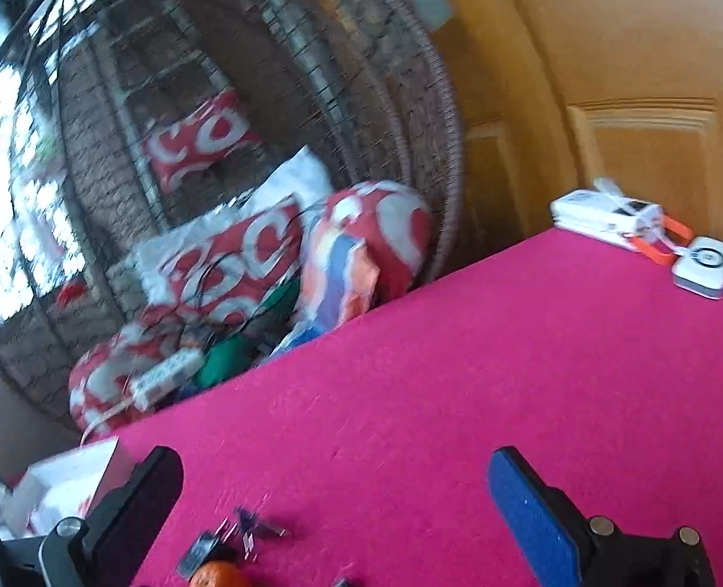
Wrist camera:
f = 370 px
**How far away does the spot at pixel (x=346, y=282) sit from the point where this was shot? Answer in cm.**
46.2 cm from the camera.

**Is the spot at pixel (x=315, y=144) nearer than 200 cm to the camera or not? Write 1 for yes and 0 for no.**
1

**The spot at pixel (x=264, y=494) — depth? Answer in cm.**
Roughly 25.0 cm from the viewpoint.

**Which is nearer to us in this shot, the spot at pixel (x=573, y=246) or the spot at pixel (x=604, y=495)?**
The spot at pixel (x=604, y=495), it seems.

